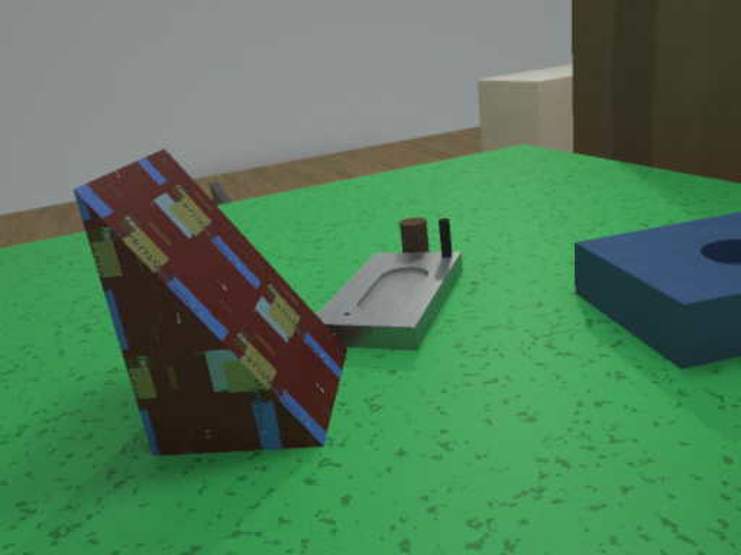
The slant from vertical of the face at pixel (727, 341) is 0 deg.
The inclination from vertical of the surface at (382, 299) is 90 deg.
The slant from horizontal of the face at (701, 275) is 0 deg.
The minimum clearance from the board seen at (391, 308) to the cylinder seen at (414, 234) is 6 mm.
